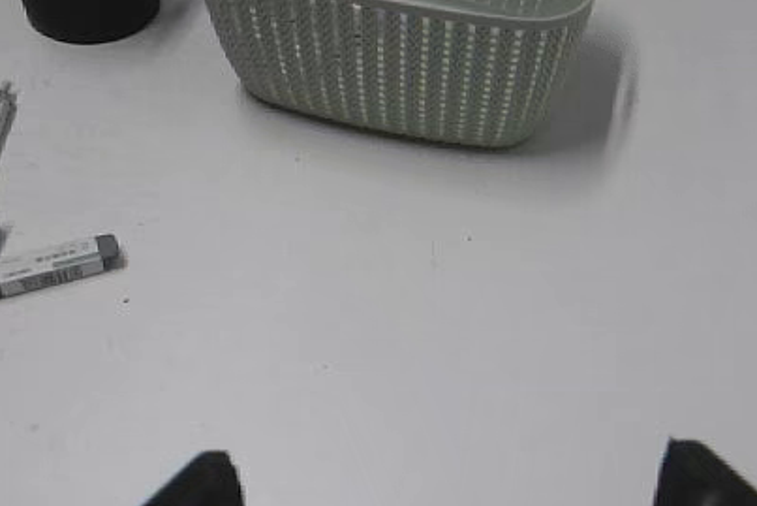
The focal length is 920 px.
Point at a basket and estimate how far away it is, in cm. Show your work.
Pixel: (402, 23)
Edge pixels: (215, 30), (583, 30)
Apparent span = 583 - 215 = 368 px
Real span ≈ 18.8 cm
Distance from the camera = focal length * real span / apparent span = 920 * 18.8 / 368 = 47.0 cm
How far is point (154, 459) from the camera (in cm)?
38.2
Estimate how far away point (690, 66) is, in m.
0.563
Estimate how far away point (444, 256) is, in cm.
45.8
